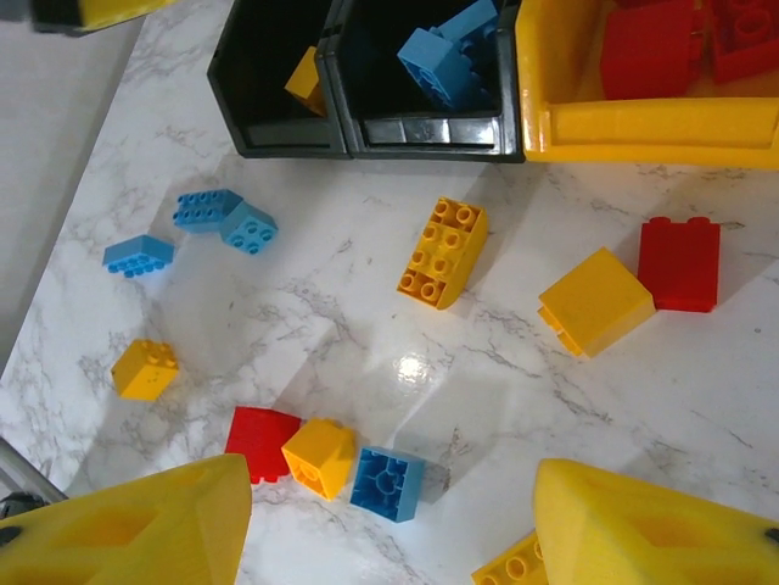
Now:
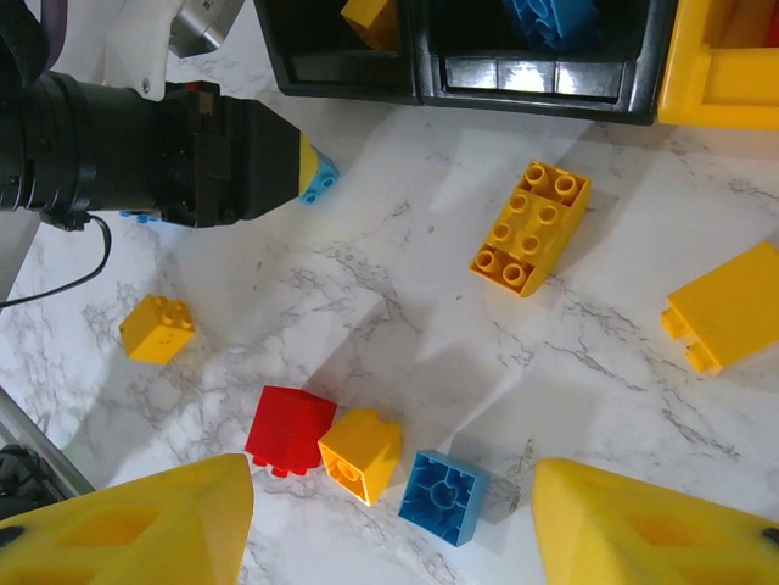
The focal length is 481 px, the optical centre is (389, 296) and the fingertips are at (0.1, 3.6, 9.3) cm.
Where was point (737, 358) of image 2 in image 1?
[593, 341]
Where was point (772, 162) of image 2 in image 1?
[619, 185]
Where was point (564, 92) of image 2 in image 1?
[456, 141]
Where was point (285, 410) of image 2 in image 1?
[256, 427]
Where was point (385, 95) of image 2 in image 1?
[323, 153]
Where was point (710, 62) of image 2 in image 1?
[550, 115]
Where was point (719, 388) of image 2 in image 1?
[594, 368]
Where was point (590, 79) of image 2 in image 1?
[473, 131]
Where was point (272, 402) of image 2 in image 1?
[243, 421]
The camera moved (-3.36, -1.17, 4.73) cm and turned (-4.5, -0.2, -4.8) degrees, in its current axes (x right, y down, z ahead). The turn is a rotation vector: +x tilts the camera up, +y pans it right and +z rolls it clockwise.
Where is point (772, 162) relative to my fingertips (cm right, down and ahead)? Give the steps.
Match in image 1: (619, 185)
Lens distortion: small
Without the rotation = (619, 185) rotated by (4.5, 0.2, 4.8) degrees = (636, 165)
Shift in x = 636 - 772 = -136 px
Pixels from centre = 636 - 389 = 247 px
Depth = (focal length * move right - pixels from centre * move ahead) / shift = (481 * (-3.36) - 247 * 4.73) / (-136) = (-1616.16 - 1168.31) / (-136) = -2784.47 / (-136) = 20.5 cm
Right of the camera: about 16.5 cm
Down from the camera: about -5.8 cm
From the fingertips = (right, down, depth) - fingertips = (16.5, -5.8, 20.5) - (0.1, 3.6, 9.3) = (16.4, -9.4, 11.2) cm
Would closing now pinch that exact spot? no
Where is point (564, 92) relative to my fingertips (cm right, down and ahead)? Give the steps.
Match in image 1: (456, 141)
Lens distortion: small
Without the rotation = (456, 141) rotated by (4.5, 0.2, 4.8) degrees = (474, 105)
Shift in x = 474 - 564 = -90 px
Pixels from centre = 474 - 389 = 85 px
Depth = (focal length * move right - pixels from centre * move ahead) / shift = (481 * (-3.36) - 85 * 4.73) / (-90) = (-1616.16 - 402.05) / (-90) = -2018.21 / (-90) = 22.4 cm
Right of the camera = (x - centre x) * depth / focal length = (564 - 389) * 22.4 / 481 = 8.1 cm
Down from the camera = (y - centre y) * depth / focal length = (92 - 296) * 22.4 / 481 = -9.5 cm
From the fingertips = (right, down, depth) - fingertips = (8.1, -9.5, 22.4) - (0.1, 3.6, 9.3) = (8.0, -13.1, 13.1) cm
Would closing now pinch that exact spot? no
